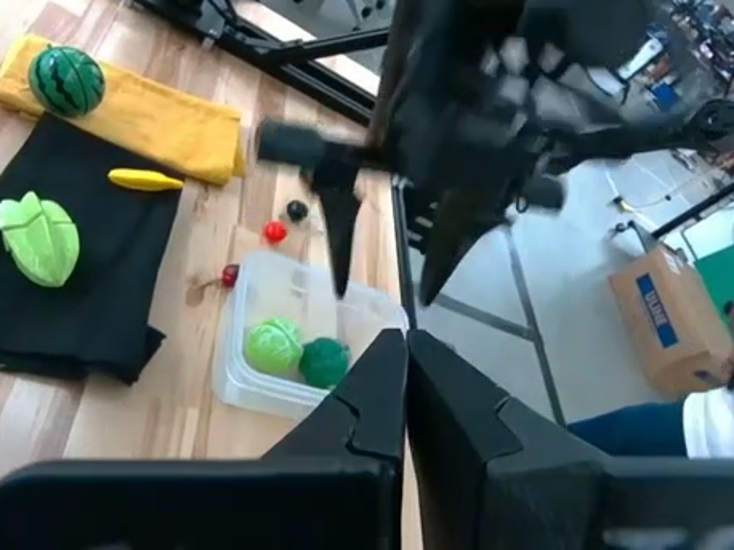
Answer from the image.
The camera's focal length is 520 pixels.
Question: How far into the scene is the black cloth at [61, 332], counting from the camera in mm?
Answer: 382

Question: I need to center on the lime-green toy fruit at [36, 226]. Shift left or right?
Answer: left

Question: Identify whether the black cloth is left or right of the gripper in the image.
Answer: left

